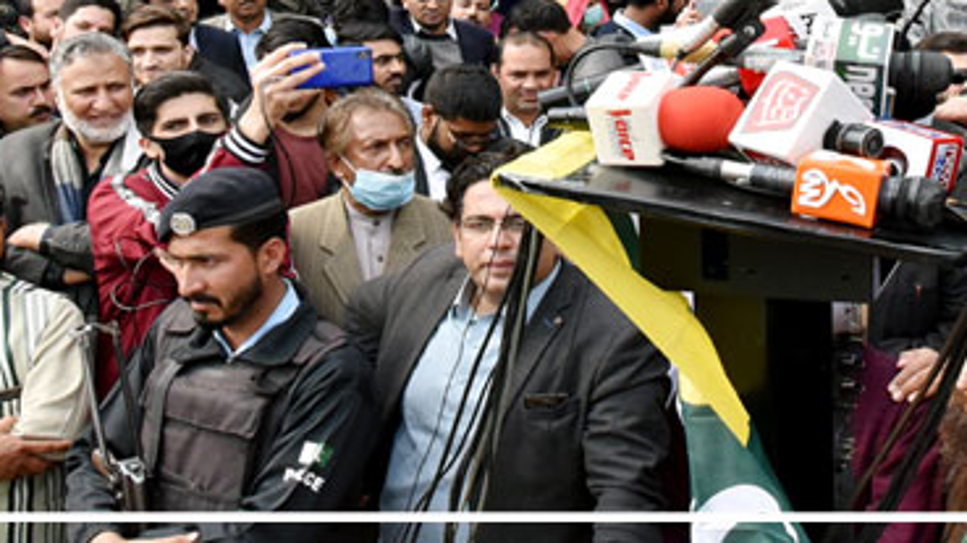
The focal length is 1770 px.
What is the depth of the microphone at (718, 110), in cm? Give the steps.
Edges: (660, 132), (879, 134)
Actual span across the line of sight ≈ 22.6 cm
Span in the image = √((879 - 660)² + (134 - 132)²) = 219 px
Depth = focal length × actual span / span in the image = 1770 × 22.6 / 219 = 182.7 cm
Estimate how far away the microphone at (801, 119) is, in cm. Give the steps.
Edges: (739, 118), (874, 118)
Actual span across the line of sight ≈ 13.4 cm
Span in the image = 874 - 739 = 135 px
Depth = focal length × actual span / span in the image = 1770 × 13.4 / 135 = 175.7 cm
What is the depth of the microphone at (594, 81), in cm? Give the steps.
Edges: (541, 97), (739, 68)
Actual span across the line of sight ≈ 23.9 cm
Span in the image = √((739 - 541)² + (97 - 68)²) = 200 px
Depth = focal length × actual span / span in the image = 1770 × 23.9 / 200 = 211.5 cm
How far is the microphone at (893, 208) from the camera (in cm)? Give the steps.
Edges: (667, 166), (948, 194)
Actual span across the line of sight ≈ 26.4 cm
Span in the image = √((948 - 667)² + (194 - 166)²) = 282 px
Depth = focal length × actual span / span in the image = 1770 × 26.4 / 282 = 165.7 cm
